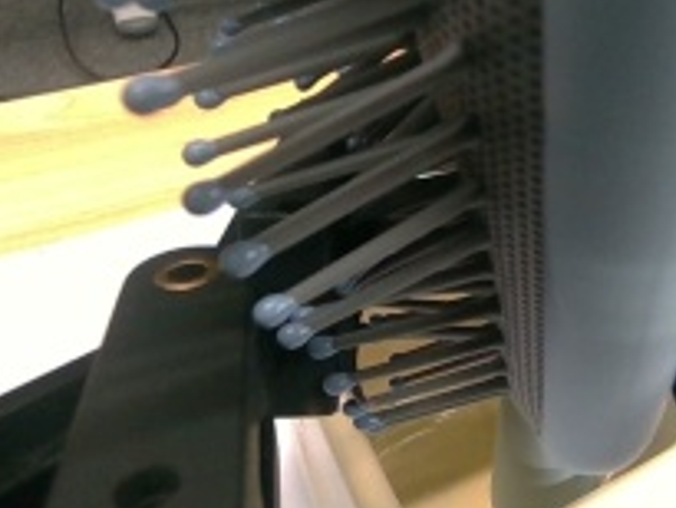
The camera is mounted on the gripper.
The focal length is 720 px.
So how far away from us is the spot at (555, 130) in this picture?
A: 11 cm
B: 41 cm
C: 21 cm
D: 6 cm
D
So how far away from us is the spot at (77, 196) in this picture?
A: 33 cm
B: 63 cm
A
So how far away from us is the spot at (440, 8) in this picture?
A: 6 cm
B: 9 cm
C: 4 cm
A
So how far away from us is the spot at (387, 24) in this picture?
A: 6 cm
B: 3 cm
A
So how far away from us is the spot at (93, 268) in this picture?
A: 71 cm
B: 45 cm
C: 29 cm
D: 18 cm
C
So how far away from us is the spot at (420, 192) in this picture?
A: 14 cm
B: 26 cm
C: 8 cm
C
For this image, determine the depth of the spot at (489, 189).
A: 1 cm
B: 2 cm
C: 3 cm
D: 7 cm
D
